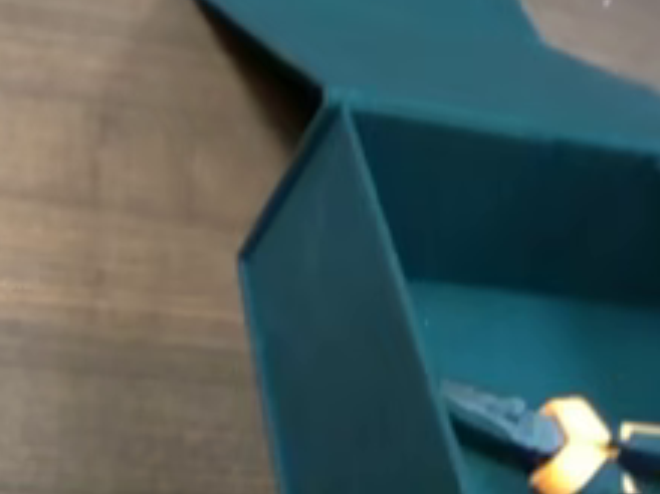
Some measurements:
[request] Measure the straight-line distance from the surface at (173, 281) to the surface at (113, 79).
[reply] 98 mm
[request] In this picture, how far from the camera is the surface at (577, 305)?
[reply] 405 mm
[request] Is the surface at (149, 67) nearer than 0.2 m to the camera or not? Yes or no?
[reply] No
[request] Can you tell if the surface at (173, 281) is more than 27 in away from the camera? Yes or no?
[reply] No
